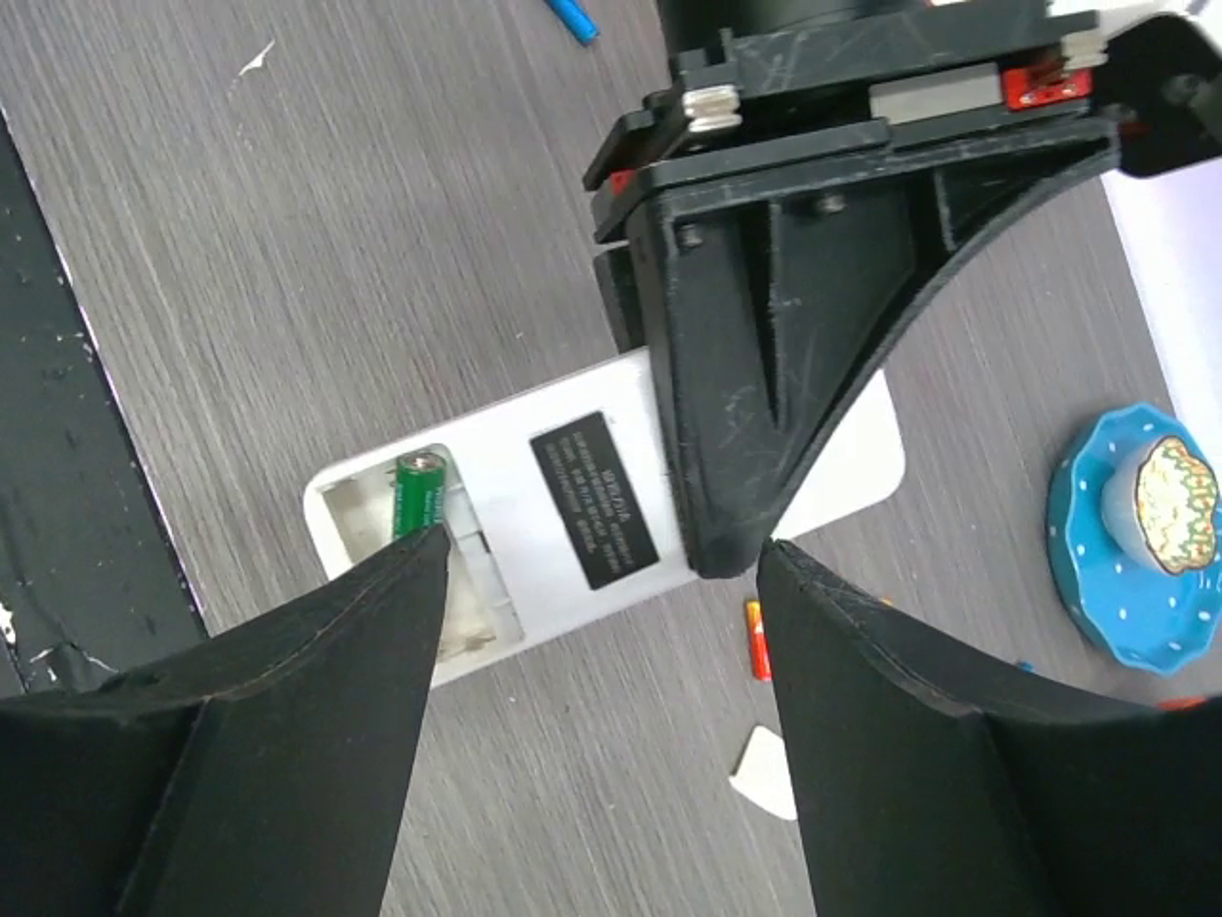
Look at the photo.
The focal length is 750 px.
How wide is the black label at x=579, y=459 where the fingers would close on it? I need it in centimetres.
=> 1.7
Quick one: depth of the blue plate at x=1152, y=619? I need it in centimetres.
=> 55.2
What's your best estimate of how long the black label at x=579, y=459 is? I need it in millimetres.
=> 36
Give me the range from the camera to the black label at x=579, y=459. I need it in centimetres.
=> 16.3
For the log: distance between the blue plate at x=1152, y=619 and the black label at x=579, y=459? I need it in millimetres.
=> 577
